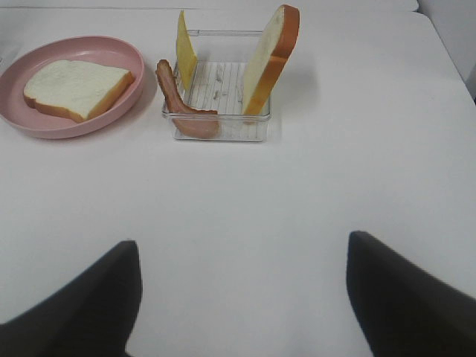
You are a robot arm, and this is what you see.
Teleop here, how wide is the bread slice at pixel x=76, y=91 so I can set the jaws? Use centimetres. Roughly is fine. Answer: 13cm
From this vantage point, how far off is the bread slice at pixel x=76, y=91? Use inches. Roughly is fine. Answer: 20in
